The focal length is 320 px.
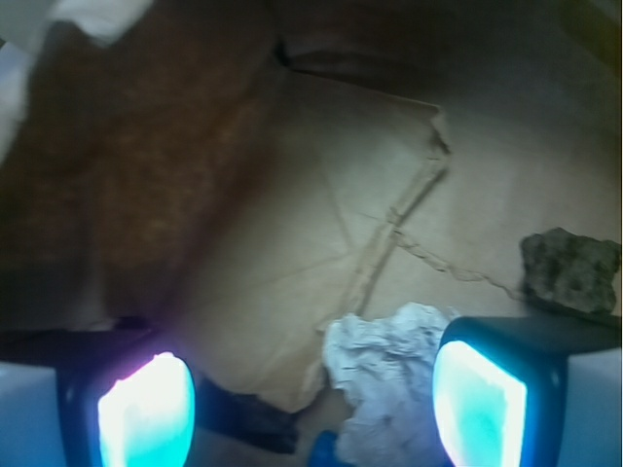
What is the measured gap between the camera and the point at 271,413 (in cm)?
13.3

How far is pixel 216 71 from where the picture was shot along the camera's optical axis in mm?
134

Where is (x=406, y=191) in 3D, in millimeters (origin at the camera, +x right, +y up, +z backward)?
(48, 21, -140)

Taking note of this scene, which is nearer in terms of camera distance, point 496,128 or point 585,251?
point 585,251

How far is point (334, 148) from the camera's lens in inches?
6.03

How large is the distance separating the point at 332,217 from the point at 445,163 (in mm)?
55

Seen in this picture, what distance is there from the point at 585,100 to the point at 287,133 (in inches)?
5.15

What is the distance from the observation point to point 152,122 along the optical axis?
0.415 feet

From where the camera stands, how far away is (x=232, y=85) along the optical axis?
14.5 cm

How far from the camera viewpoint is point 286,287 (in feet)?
0.476

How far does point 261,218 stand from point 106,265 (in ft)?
0.232

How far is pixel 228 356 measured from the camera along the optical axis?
0.144 m

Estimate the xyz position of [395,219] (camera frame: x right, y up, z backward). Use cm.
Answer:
(4.3, 0.8, -13.9)

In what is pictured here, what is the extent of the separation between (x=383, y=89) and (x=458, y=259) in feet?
0.283

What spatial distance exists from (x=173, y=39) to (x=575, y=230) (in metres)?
0.174

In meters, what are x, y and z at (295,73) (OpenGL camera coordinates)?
(0.000, 0.086, -0.165)

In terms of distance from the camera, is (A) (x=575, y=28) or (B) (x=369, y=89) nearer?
(A) (x=575, y=28)

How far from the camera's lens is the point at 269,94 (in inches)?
6.52

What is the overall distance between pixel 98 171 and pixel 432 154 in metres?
0.137

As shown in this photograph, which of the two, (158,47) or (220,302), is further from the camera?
(220,302)

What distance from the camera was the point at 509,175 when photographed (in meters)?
0.133
